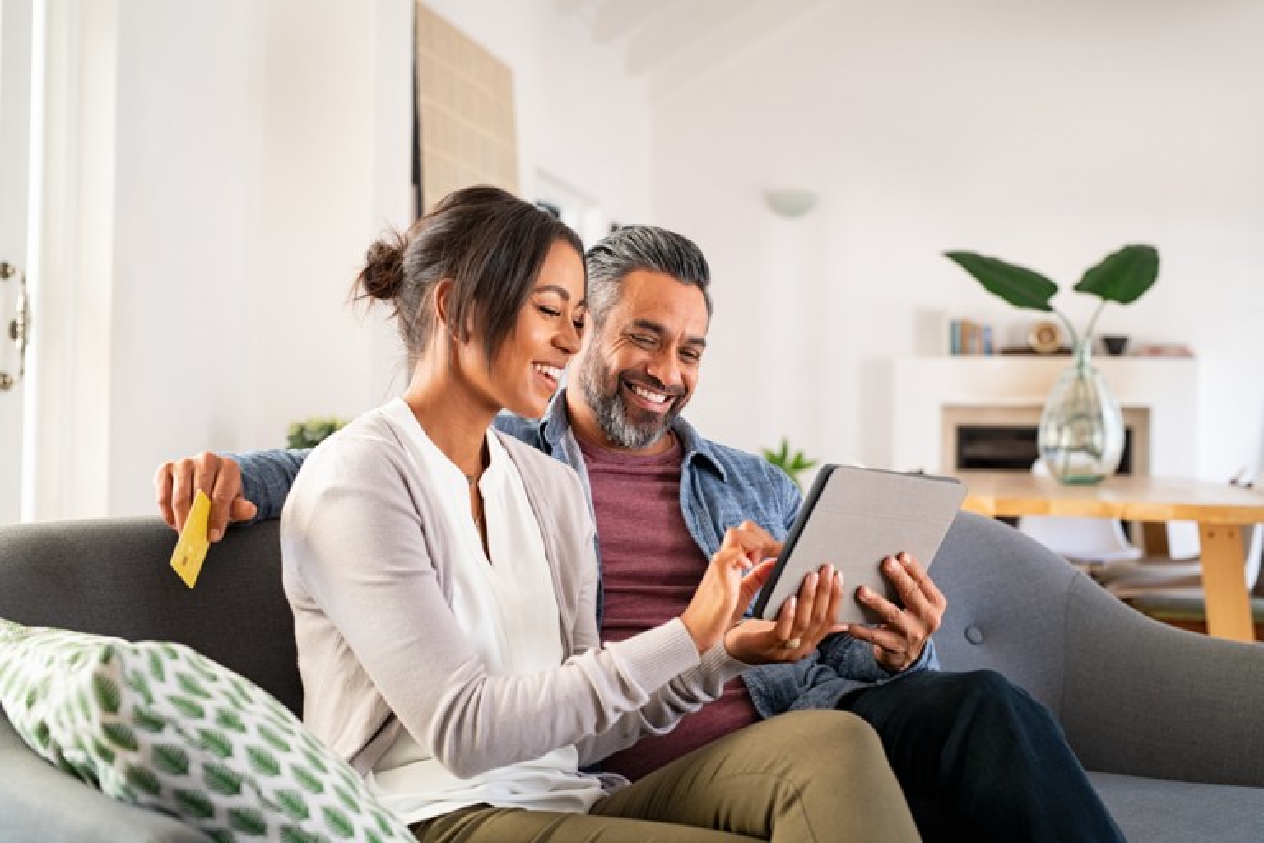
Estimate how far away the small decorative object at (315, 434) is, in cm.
357.2
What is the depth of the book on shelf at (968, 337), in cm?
744.1
